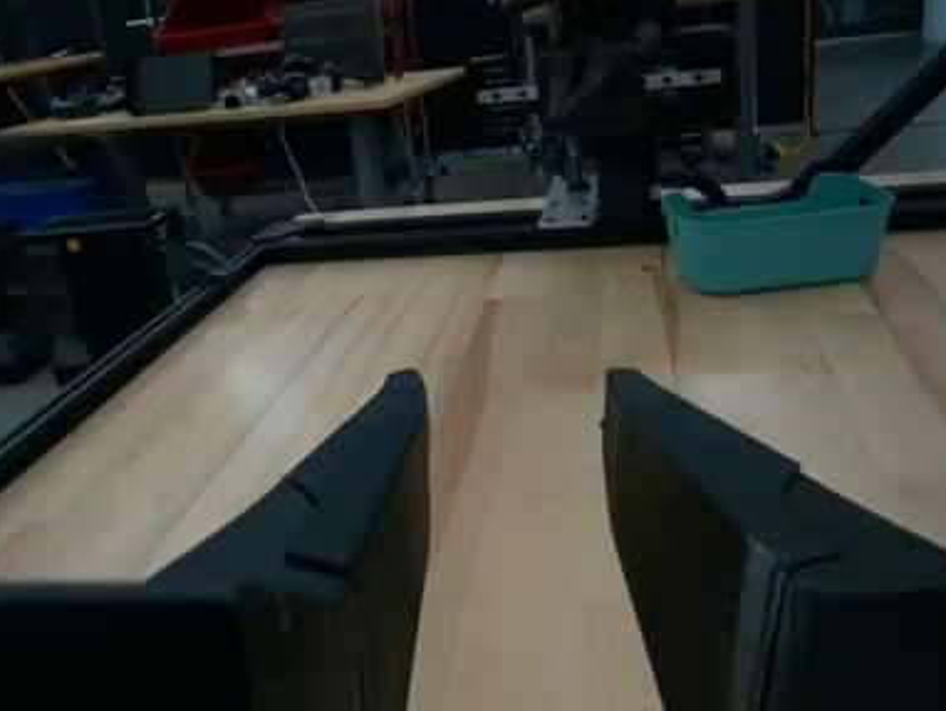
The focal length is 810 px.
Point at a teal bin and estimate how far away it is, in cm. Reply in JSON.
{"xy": [806, 241], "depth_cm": 57.9}
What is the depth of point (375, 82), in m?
3.14
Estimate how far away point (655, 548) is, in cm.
8.5
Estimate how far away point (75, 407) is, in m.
0.55
